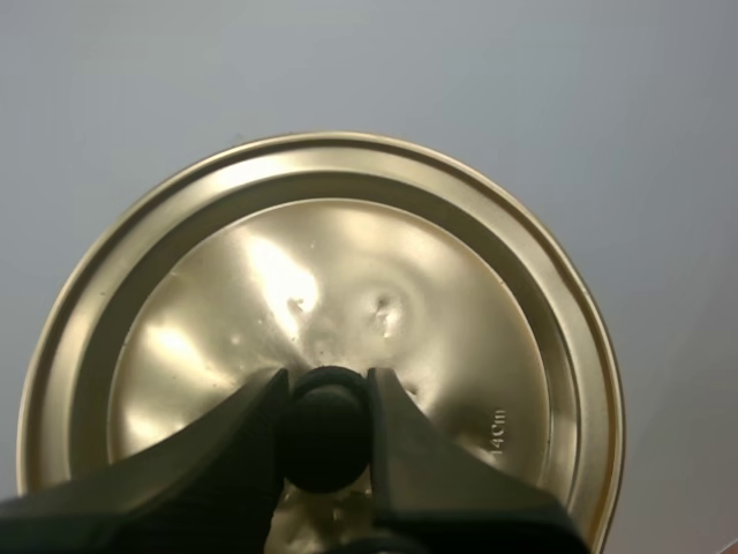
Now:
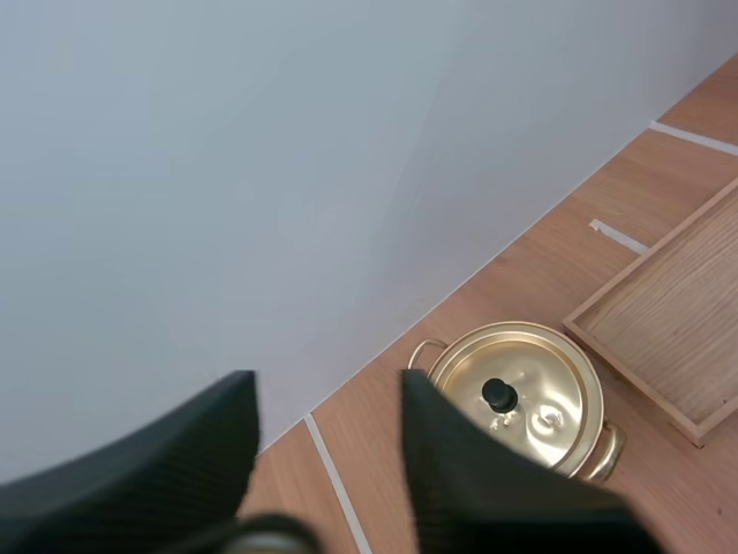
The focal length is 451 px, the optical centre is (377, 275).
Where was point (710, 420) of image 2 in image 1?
out of view
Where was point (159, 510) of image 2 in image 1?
on the gripper
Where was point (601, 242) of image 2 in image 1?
out of view
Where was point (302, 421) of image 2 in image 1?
out of view
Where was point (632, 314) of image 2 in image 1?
out of view
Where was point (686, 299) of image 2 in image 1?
out of view
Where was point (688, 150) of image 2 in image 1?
out of view
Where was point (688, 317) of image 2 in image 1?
out of view
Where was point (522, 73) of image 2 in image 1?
out of view
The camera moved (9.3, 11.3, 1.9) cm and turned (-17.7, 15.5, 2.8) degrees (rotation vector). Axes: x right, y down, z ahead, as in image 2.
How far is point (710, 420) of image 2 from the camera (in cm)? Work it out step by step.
Match in image 1: out of view, so can't triangulate
Estimated depth ≈ 36.6 cm
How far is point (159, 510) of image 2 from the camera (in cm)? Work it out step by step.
Match in image 1: it moves with the camera, so can't triangulate
Estimated depth ≈ 7.3 cm
